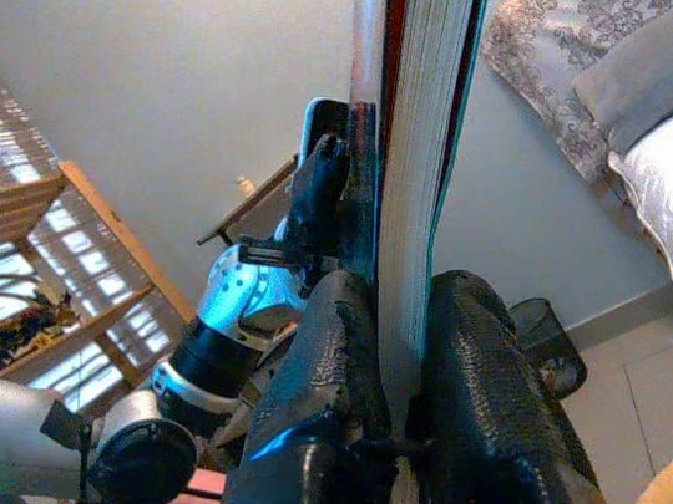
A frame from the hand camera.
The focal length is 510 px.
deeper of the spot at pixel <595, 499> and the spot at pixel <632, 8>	the spot at pixel <632, 8>
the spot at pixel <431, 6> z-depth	2.4 inches
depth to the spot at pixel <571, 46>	49.1 inches
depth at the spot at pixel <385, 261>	2.7 inches
